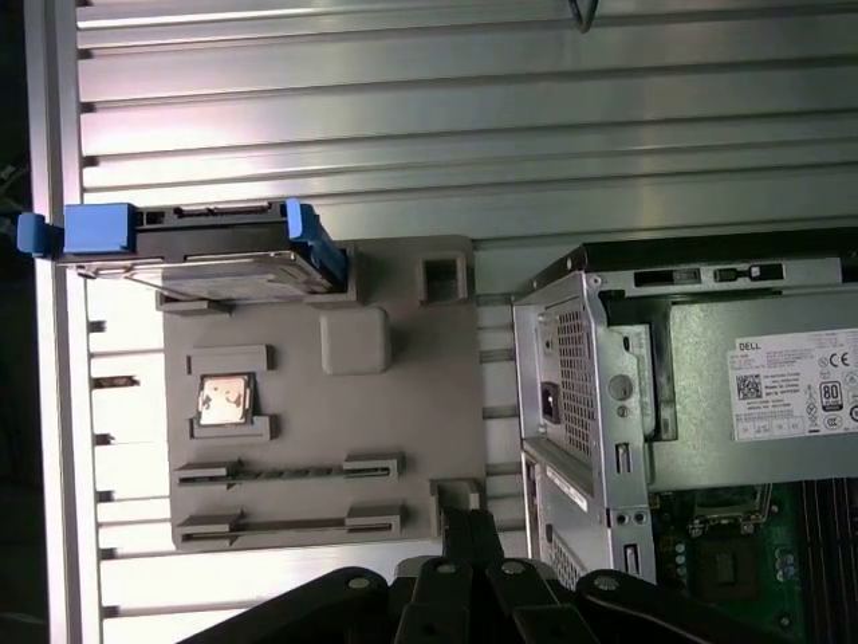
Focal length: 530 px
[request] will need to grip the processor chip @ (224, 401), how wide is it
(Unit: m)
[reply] About 0.035 m across.
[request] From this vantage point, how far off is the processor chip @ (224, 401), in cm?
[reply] It's about 35.6 cm away.
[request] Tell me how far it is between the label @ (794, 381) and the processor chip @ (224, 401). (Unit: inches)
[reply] Around 12.7 in, point to point.
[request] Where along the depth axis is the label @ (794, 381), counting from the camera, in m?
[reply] The label @ (794, 381) sits about 0.218 m away.
